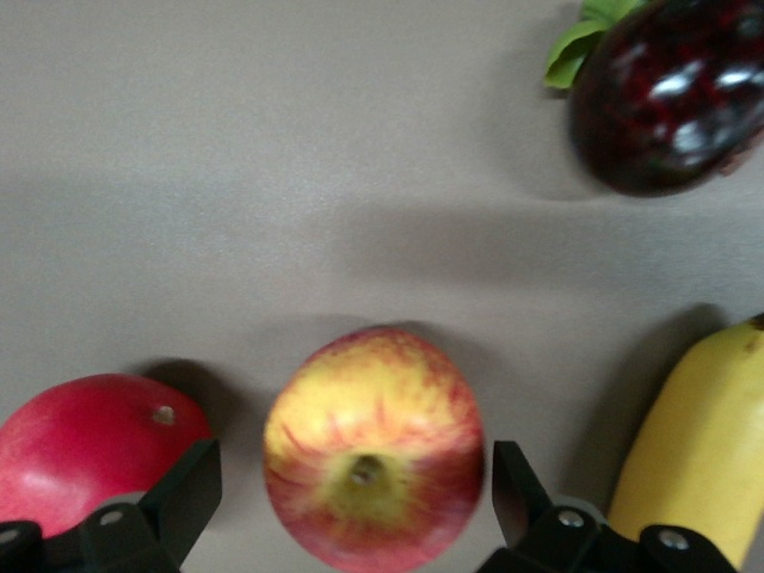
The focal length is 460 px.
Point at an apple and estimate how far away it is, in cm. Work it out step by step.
Location: (375, 466)
Opposite edges: (264, 449), (484, 449)
Apparent span = 484 - 264 = 220 px
Real span ≈ 6.6 cm
Depth = focal length × real span / apparent span = 460 × 6.6 / 220 = 13.8 cm
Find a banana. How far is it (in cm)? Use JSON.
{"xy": [694, 468], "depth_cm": 15.3}
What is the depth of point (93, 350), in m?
0.204
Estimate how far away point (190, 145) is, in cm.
18.7
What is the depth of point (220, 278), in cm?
19.4
